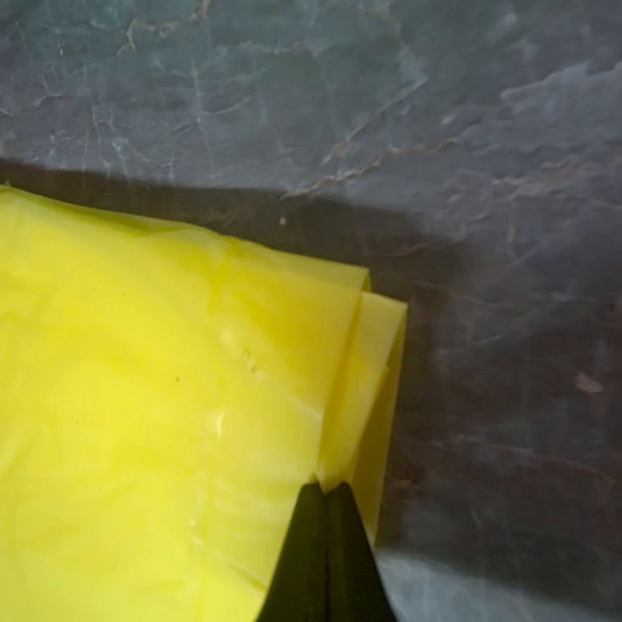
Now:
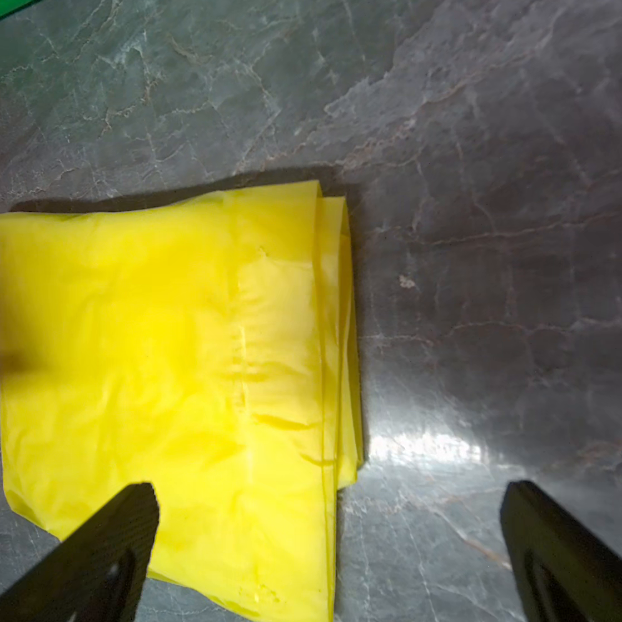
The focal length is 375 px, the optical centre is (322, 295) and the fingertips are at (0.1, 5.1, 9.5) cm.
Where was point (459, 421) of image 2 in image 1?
out of view
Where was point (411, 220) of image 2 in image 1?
[615, 294]
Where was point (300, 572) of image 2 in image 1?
out of view
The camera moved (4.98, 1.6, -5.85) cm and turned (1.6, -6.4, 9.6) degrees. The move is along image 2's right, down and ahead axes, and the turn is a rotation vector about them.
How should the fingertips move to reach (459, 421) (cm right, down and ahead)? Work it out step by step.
Same point in image 1: out of view, so can't triangulate
Depth ≈ 14.3 cm
Right of the camera ≈ 5.3 cm
Down from the camera ≈ 4.5 cm
From the fingertips = (right, down, depth) - fingertips = (5.3, 4.5, 14.3) - (0.1, 5.1, 9.5) = (5.2, -0.6, 4.8) cm
Between the fingers? no
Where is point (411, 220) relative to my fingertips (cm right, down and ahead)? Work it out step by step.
Same point in image 1: (615, 294)
Lens distortion: small
Corrected for the turn = (615, 294) rotated by (-1.6, 6.4, -9.6) degrees = (685, 247)
Disparity in x = 685 - 411 = 274 px
Pixels from centre = 685 - 322 = 363 px
Depth = (focal length * move right - pixels from centre * move ahead) / disparity = (375 * 4.98 - 363 * (-5.85)) / 274 = (1867.5 - (-2123.55)) / 274 = 3991.05 / 274 = 14.6 cm
Right of the camera ≈ 3.5 cm
Down from the camera ≈ -2.7 cm
From the fingertips = (right, down, depth) - fingertips = (3.5, -2.7, 14.6) - (0.1, 5.1, 9.5) = (3.4, -7.8, 5.1) cm
Between the fingers? no
